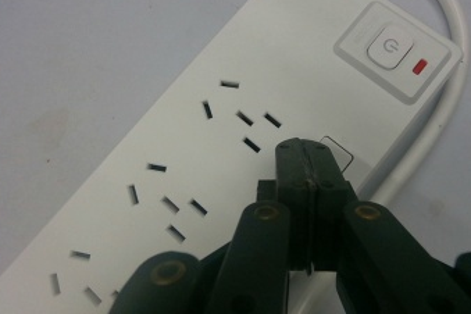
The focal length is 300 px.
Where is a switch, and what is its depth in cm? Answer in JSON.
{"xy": [391, 46], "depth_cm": 11.8}
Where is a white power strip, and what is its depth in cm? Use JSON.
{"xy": [324, 67], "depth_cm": 12.2}
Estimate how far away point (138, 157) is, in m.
0.122
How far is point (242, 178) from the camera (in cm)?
11.7
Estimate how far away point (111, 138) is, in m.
0.151
